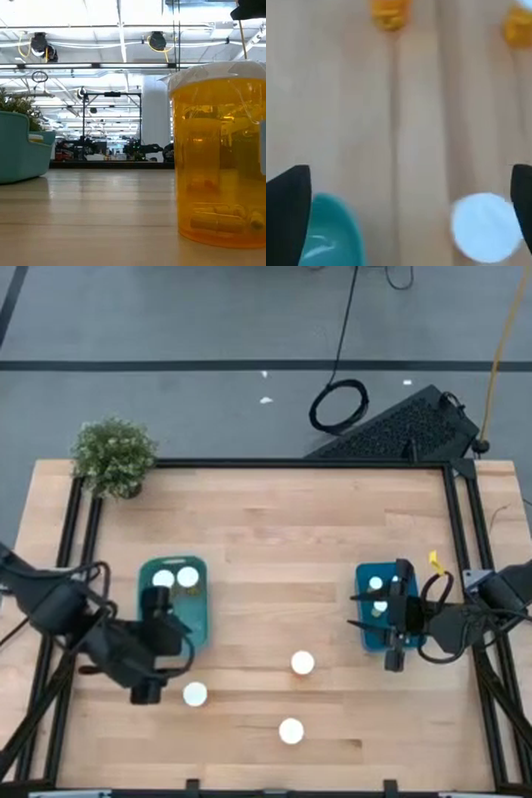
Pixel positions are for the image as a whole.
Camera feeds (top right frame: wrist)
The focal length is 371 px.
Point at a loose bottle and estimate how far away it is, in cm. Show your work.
Location: (485, 227)
Edge pixels: (473, 194), (496, 262)
Span in pixels = √((496 - 473)² + (262 - 194)²) = 72 px
Real span ≈ 4.4 cm
Depth = focal length × real span / span in pixels = 371 × 4.4 / 72 = 22.7 cm
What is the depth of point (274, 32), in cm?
37.2
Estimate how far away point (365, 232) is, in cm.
30.5
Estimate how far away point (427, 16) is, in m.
0.37
